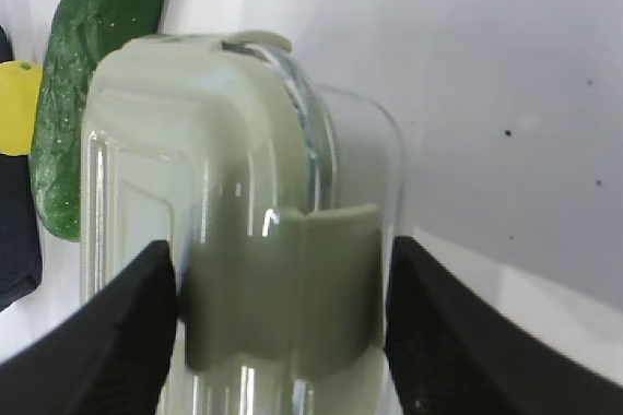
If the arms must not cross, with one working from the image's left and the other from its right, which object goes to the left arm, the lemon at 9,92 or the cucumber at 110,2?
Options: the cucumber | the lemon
the lemon
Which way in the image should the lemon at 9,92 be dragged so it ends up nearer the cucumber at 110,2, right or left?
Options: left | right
right
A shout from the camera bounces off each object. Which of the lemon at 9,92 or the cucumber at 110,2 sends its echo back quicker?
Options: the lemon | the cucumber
the cucumber
